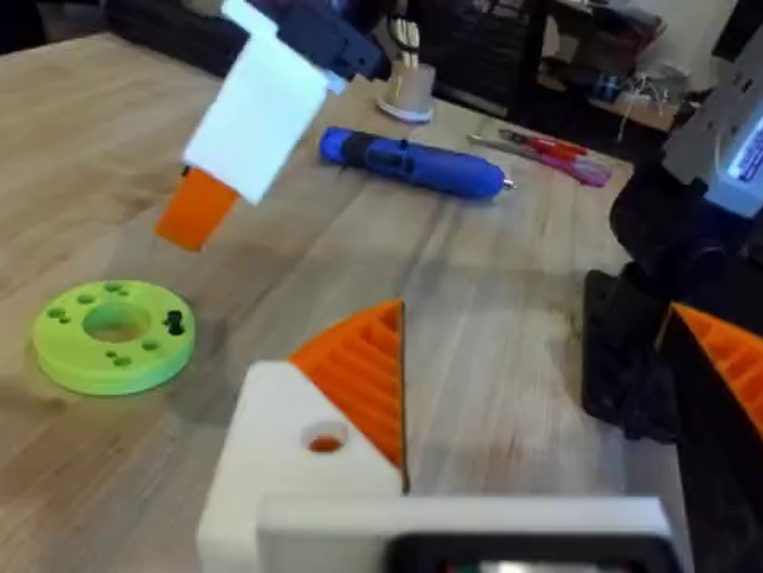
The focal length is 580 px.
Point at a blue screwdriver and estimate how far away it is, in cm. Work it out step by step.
Pixel: (410, 163)
Edges: (411, 184), (421, 144)
Span in pixels = sqrt((421 - 411)**2 + (184 - 144)**2) = 41 px
Physical span ~ 4.5 cm
Distance = focal length * physical span / span in pixels = 580 * 4.5 / 41 = 63.7 cm
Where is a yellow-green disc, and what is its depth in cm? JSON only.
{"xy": [115, 333], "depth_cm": 36.9}
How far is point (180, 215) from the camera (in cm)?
26.1
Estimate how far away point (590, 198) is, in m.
0.749
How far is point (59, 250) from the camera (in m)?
0.425
